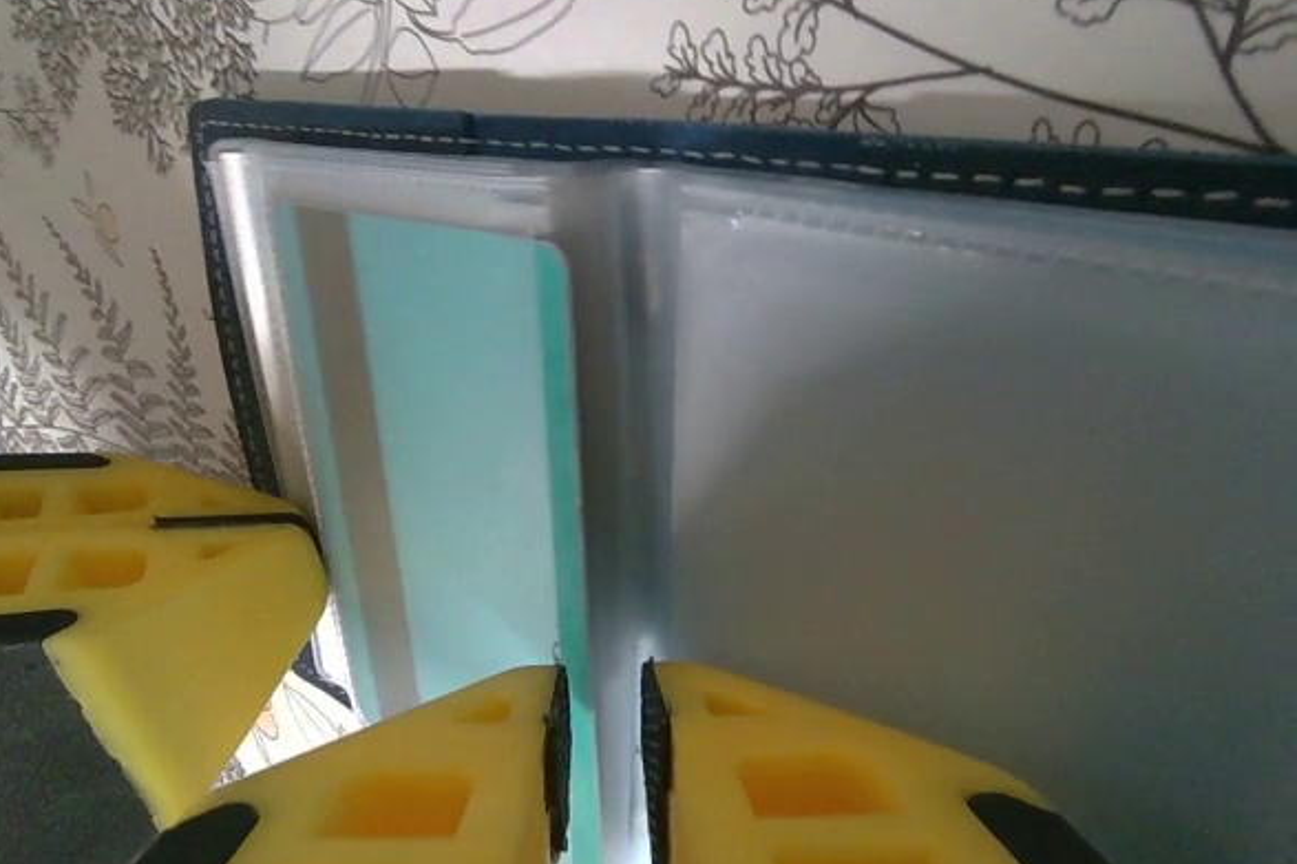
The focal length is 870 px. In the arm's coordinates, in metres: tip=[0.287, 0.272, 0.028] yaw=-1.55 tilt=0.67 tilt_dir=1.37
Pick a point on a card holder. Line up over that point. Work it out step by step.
Card holder: pixel (911, 456)
Going straight down, the gripper lands at: (627, 683)
Offset right in the image ≈ 0.027 m
Offset up in the image ≈ 0.032 m
Image right, in the arm's axes = (cos(yaw), sin(yaw)) = (cos(-1.55), sin(-1.55)) = (0.021, -1.000)
Image up, in the arm's axes = (-sin(yaw), cos(yaw)) = (1.000, 0.021)
Move = offset right × image right + offset up × image up = 0.027 × (0.021, -1.000) + 0.032 × (1.000, 0.021) = (0.033, -0.026) m
Goal = tip + move = (0.287, 0.272) + (0.033, -0.026) = (0.320, 0.246) m
Length of the move = √(0.033² + (-0.026)²) = 0.042 m
Lined up before the move (within 0.02 m)? 0.042 ≥ 0.02, so no
